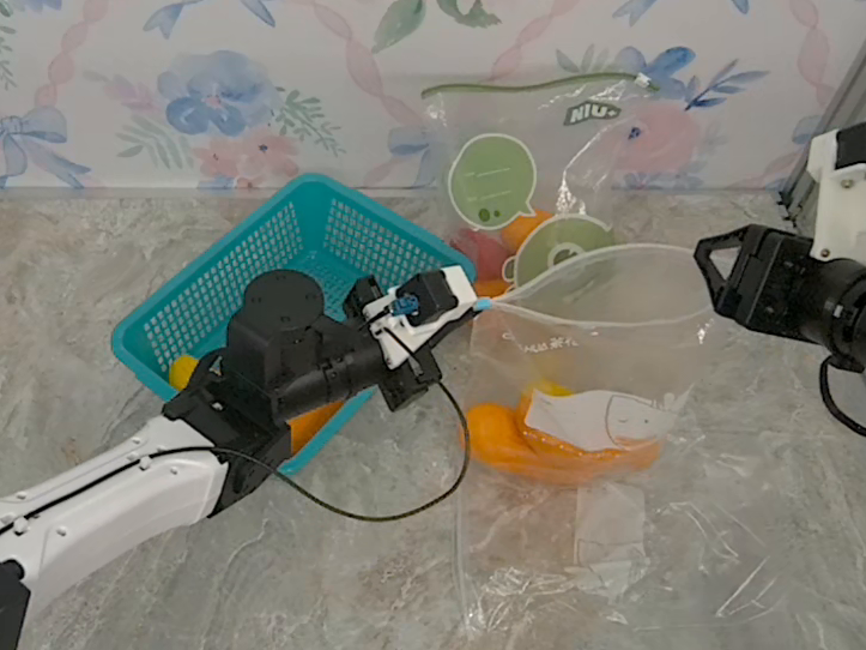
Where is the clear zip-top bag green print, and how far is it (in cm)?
(507, 152), 97.5 cm
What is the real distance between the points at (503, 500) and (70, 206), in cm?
68.8
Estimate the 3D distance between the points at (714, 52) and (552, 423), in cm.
55.6
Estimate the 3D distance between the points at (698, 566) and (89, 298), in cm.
75.7
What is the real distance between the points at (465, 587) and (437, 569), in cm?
3.7
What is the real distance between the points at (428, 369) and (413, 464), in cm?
32.6
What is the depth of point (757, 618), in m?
0.875
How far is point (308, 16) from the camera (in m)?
1.057
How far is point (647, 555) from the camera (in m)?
0.897
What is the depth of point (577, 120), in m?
0.983
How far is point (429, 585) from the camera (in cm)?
89.4
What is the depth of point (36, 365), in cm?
105.9
